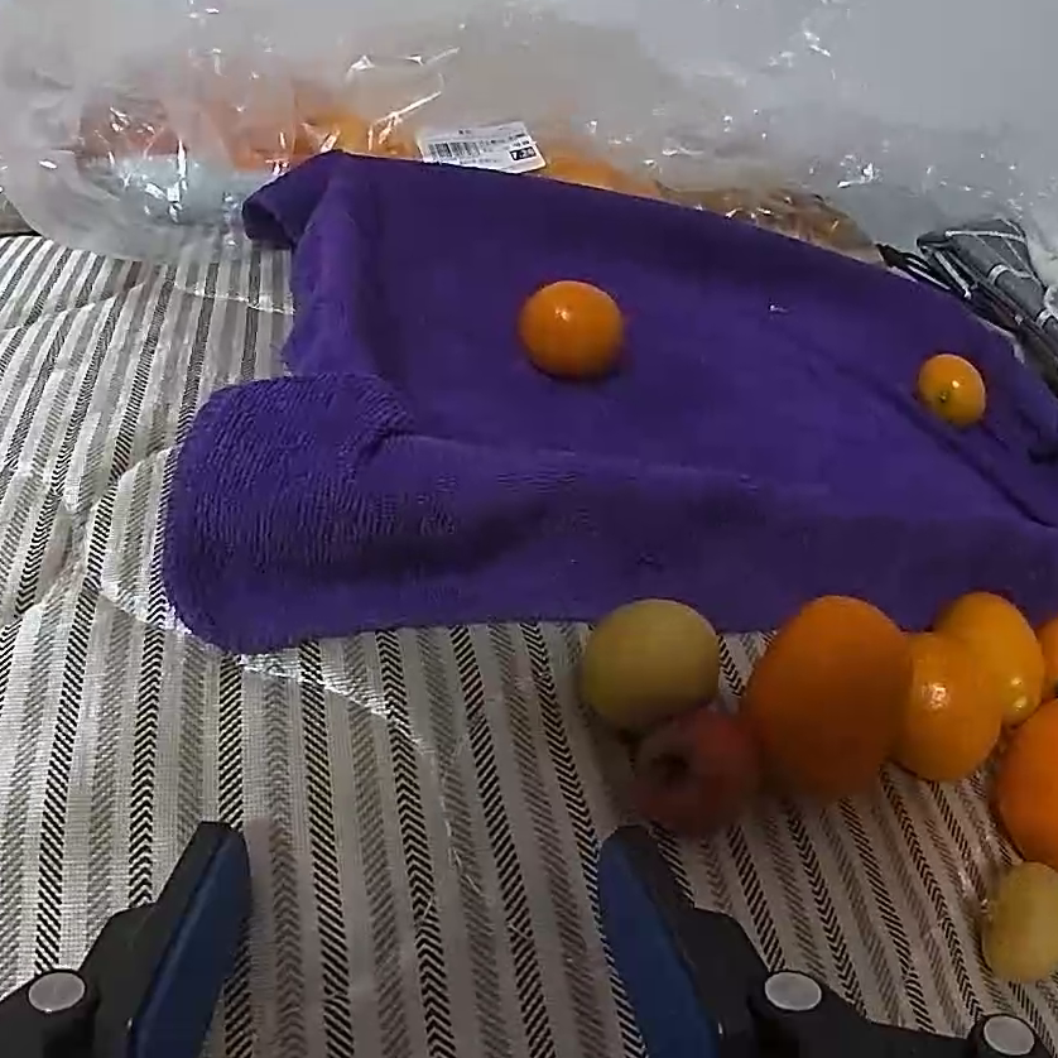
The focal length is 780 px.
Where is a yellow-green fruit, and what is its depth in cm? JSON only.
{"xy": [649, 658], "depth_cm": 13.9}
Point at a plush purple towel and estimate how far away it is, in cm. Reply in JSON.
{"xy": [389, 402], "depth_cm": 14.1}
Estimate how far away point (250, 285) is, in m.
0.25
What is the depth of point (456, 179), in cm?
26.6
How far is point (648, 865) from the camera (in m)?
0.10
